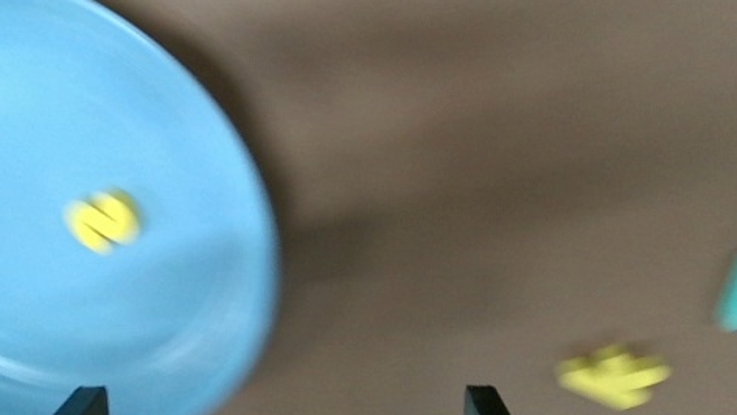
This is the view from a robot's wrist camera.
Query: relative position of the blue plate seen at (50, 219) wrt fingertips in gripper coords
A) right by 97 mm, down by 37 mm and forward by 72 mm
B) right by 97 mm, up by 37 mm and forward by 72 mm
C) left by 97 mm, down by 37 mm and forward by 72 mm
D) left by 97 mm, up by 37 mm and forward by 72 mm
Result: D
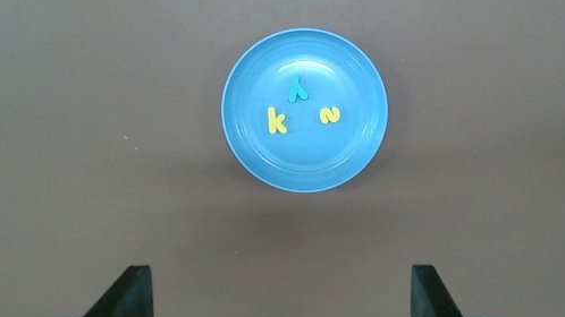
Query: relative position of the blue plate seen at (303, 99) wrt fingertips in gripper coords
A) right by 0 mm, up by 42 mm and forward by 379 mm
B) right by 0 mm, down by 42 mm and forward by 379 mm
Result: A
